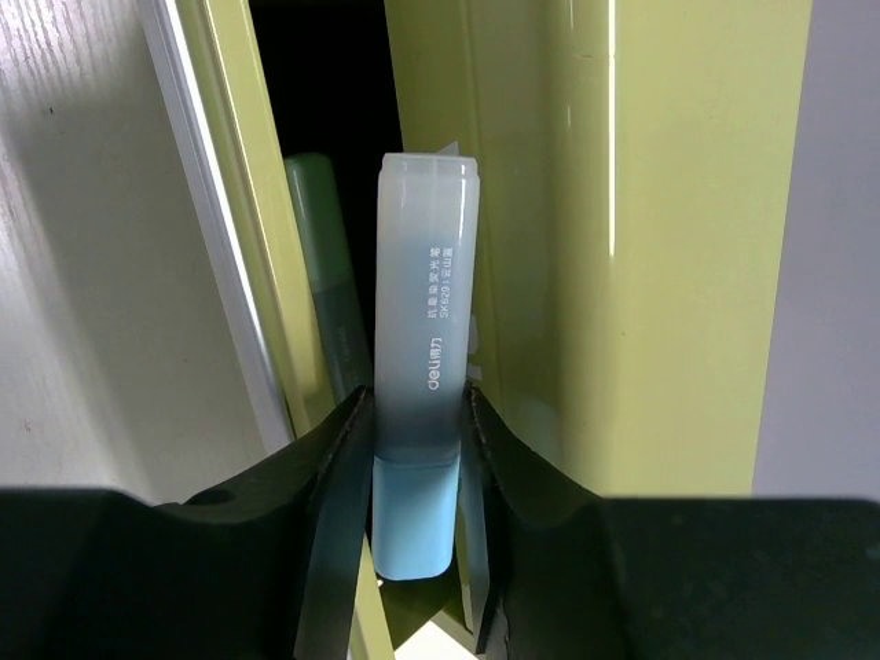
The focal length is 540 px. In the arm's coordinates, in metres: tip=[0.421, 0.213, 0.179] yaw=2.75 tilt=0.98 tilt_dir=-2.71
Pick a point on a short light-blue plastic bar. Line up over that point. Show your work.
Short light-blue plastic bar: at (424, 413)
Going straight down, the gripper lands at: (189, 317)
Gap right in the image ≈ -0.009 m, after correcting for the viewing angle (in raw pixels, the point is right of the landing spot)
Gap up in the image ≈ 0.001 m
Image right, in the arm's axes = (cos(yaw), sin(yaw)) = (cos(2.75), sin(2.75)) = (-0.924, 0.382)
Image up, in the arm's axes = (-sin(yaw), cos(yaw)) = (-0.382, -0.924)
Move = gap right × image right + gap up × image up = -0.009 × (-0.924, 0.382) + 0.001 × (-0.382, -0.924) = (0.008, -0.004) m
New position = tip + move = (0.421, 0.213) + (0.008, -0.004) = (0.429, 0.209) m
Length of the move = √(0.008² + (-0.004)²) = 0.009 m
Already lined up (within 0.02 m)? 0.009 < 0.02, so yes
